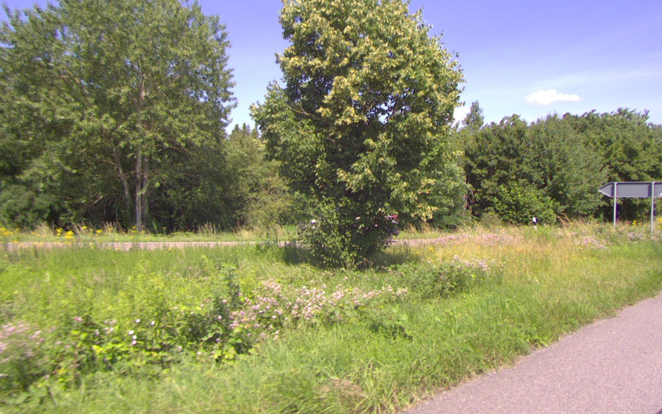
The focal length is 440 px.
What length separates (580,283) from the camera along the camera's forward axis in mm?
8012

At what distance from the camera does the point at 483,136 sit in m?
38.0

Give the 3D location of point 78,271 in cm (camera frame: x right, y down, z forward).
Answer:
(-561, 138, 962)

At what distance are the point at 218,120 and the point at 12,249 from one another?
17626mm

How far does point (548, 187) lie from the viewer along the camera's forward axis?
35.7m

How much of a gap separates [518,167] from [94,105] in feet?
97.8

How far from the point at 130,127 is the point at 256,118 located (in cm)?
2014

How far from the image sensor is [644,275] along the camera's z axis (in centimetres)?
857

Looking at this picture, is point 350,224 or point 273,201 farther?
point 273,201

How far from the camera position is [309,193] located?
1040 cm

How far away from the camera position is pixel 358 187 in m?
8.62

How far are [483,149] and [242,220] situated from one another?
21236 millimetres

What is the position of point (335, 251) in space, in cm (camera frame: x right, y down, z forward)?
(10, 91, 942)

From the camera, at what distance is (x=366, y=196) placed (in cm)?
945

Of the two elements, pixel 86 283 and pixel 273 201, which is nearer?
pixel 86 283

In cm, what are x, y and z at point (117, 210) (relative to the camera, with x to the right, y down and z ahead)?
(-1482, 26, 3006)

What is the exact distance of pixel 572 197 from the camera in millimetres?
35498

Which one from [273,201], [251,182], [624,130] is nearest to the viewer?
[273,201]

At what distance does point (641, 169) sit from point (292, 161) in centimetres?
3887

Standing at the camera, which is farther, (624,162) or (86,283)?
(624,162)

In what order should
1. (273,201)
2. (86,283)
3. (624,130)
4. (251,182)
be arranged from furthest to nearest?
(624,130), (251,182), (273,201), (86,283)

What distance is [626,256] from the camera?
11.5m

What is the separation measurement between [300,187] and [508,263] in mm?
4881
